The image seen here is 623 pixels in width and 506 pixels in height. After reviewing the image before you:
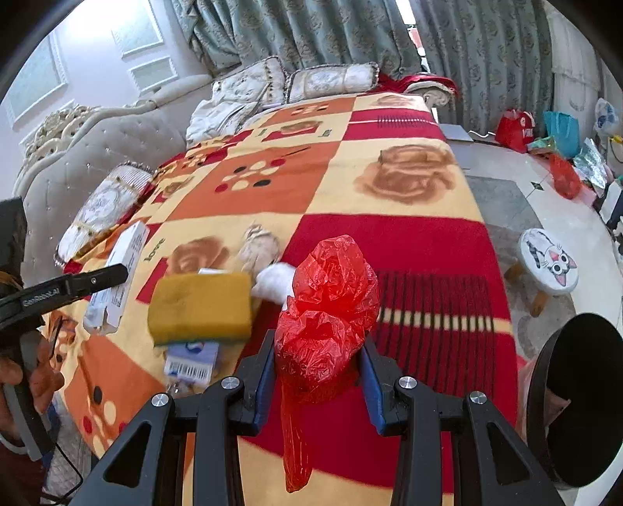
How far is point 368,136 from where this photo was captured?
438 mm

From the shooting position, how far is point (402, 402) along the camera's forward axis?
0.232ft

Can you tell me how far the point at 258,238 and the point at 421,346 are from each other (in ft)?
0.625

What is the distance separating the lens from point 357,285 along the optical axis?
0.113m

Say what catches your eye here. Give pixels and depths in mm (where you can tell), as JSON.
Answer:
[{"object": "red plastic bag", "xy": [331, 308], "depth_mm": 110}, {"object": "blanket", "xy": [428, 253], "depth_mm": 222}, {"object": "yellow sponge", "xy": [203, 308], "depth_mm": 188}, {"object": "bin", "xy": [576, 397]}]

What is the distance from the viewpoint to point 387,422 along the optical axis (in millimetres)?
64

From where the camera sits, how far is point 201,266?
0.298m

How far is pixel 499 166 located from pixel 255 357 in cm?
171.2

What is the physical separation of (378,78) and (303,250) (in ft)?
5.013

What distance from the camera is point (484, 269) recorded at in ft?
0.636

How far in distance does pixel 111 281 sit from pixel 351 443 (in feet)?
0.756

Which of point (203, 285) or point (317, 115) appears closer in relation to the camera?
point (203, 285)

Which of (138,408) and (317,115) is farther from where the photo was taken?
(317,115)

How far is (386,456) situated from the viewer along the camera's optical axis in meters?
0.126

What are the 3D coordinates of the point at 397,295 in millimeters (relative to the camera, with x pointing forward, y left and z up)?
(203, -75, -17)

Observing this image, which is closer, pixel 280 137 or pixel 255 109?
pixel 280 137

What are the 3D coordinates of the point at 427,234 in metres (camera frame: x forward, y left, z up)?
(0.238, -0.124, 0.046)

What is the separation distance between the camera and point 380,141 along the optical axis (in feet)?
1.346
